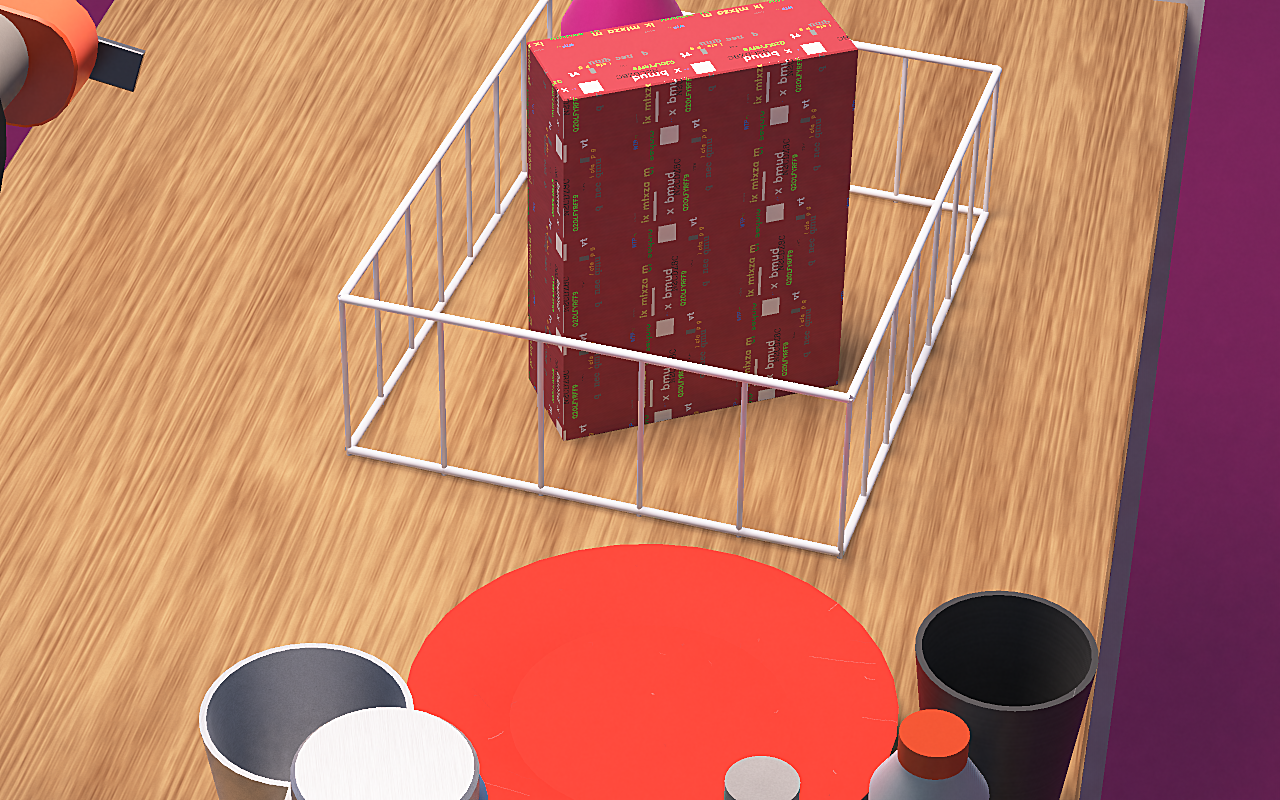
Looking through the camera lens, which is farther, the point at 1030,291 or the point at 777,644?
the point at 1030,291

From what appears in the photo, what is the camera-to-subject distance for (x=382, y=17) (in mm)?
2122

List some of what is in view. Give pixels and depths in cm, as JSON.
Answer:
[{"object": "box", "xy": [688, 208], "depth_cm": 171.3}]

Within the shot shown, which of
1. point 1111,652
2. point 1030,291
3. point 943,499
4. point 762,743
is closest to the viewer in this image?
point 762,743

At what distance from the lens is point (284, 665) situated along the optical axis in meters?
1.487

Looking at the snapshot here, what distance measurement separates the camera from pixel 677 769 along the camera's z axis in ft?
5.144

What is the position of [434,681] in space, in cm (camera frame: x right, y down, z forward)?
(-9.7, 13.3, 160.1)

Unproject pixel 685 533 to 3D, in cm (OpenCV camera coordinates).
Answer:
(2.3, 6.8, 171.4)

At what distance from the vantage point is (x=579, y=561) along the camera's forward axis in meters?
1.672

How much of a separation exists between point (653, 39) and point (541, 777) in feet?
1.255

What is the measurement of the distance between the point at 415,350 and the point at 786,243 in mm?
221

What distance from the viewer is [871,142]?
6.603 feet

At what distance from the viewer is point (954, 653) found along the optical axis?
1.526 metres

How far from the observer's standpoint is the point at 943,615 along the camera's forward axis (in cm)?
151.0

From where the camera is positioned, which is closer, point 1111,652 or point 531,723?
point 531,723

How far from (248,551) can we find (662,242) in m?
0.261

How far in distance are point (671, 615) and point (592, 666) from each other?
5.2 cm

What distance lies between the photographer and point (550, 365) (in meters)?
1.768
